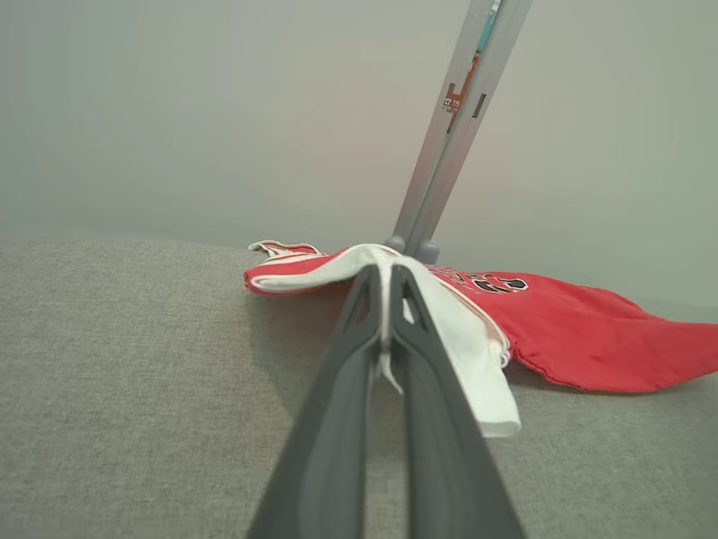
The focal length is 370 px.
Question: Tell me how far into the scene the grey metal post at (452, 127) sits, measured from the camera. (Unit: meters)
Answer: ~0.545 meters

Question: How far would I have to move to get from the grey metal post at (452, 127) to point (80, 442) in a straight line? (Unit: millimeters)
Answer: ~553 millimeters

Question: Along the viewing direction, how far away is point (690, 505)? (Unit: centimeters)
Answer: ~19.5 centimeters

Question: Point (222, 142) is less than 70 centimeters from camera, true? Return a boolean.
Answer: true

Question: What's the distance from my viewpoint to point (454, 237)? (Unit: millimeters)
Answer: ~665 millimeters

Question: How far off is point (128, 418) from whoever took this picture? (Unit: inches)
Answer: ~6.7 inches

